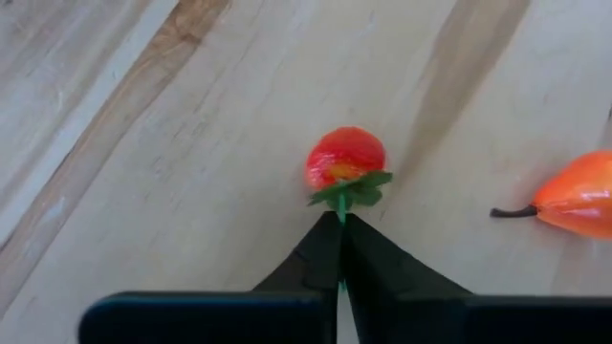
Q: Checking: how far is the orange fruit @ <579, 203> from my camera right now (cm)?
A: 11.4
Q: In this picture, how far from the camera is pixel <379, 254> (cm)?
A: 7.2
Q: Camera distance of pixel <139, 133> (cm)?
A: 11.0
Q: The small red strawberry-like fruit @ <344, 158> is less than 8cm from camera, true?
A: no
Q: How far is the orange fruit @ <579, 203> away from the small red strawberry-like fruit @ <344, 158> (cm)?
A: 9.0
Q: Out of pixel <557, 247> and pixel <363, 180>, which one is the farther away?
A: pixel <557, 247>
